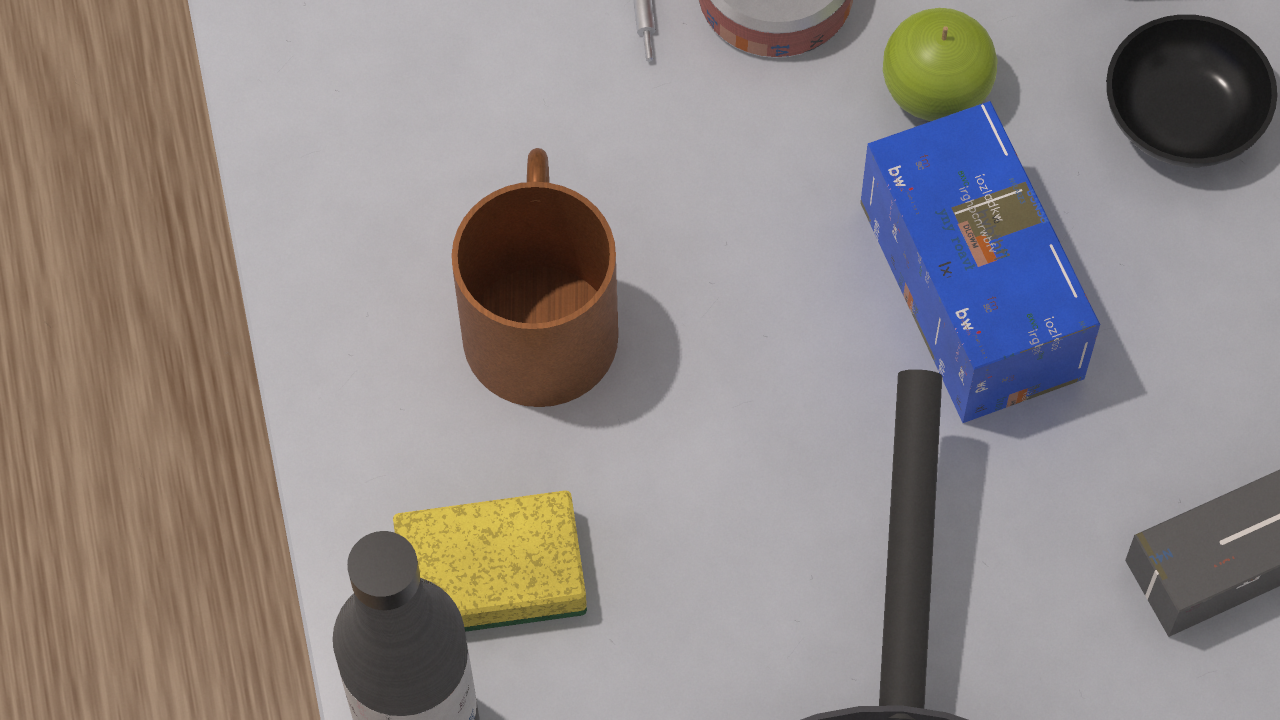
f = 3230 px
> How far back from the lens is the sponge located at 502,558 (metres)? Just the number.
1.60
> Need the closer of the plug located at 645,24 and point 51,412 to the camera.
plug located at 645,24
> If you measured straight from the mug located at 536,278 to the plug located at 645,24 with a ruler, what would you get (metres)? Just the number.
0.16
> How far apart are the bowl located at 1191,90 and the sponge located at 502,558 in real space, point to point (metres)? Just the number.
0.46
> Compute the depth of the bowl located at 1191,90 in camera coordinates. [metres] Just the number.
1.73
